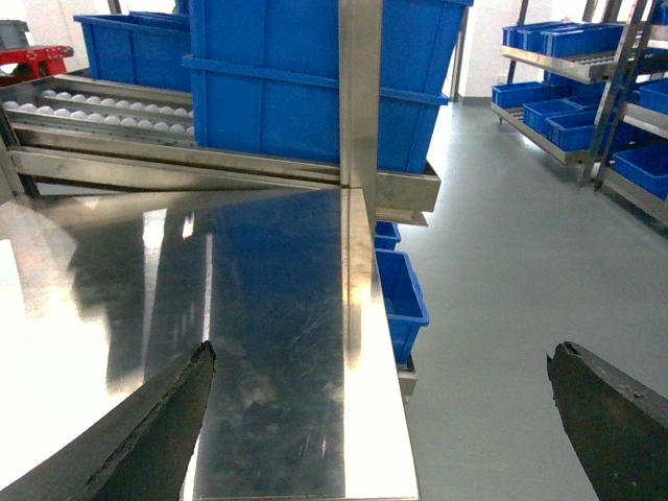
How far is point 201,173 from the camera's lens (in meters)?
0.762

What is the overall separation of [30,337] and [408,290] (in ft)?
3.195

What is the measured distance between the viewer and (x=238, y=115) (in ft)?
2.571

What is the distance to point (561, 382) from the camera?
0.306 feet

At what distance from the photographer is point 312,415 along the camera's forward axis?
33.3cm

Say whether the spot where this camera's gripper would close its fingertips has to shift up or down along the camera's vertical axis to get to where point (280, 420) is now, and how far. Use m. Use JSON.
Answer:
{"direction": "down", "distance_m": 0.104}

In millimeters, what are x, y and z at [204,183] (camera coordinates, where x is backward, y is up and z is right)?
(-767, 141, -252)

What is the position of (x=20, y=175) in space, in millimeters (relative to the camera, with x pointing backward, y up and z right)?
(-739, 149, -570)

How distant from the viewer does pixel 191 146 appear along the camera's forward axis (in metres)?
0.799

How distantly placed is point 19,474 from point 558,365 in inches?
14.22

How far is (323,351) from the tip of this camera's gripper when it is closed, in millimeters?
305

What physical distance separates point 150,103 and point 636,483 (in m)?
1.282

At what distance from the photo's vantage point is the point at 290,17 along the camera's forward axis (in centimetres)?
69.7

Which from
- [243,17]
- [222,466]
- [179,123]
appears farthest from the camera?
[179,123]

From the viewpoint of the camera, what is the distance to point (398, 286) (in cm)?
134.9

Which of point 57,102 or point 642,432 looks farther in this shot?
point 57,102

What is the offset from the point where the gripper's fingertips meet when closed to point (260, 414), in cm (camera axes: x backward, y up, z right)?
(-23.2, -10.2, -7.3)

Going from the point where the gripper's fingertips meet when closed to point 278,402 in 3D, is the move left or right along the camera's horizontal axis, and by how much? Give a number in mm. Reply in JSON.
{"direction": "left", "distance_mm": 61}

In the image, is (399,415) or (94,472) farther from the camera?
(399,415)

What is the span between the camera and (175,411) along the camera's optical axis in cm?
8.5

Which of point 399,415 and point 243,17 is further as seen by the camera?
point 243,17

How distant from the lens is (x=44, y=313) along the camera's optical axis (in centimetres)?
44.5

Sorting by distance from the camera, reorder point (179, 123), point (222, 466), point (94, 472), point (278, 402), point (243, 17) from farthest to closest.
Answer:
point (179, 123), point (243, 17), point (278, 402), point (222, 466), point (94, 472)

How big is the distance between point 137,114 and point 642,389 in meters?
1.167

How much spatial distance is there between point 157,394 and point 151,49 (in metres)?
1.303

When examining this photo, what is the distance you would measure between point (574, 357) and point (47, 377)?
0.426 m

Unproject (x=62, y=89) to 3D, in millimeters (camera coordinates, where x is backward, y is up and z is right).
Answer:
(-1099, 452, -738)
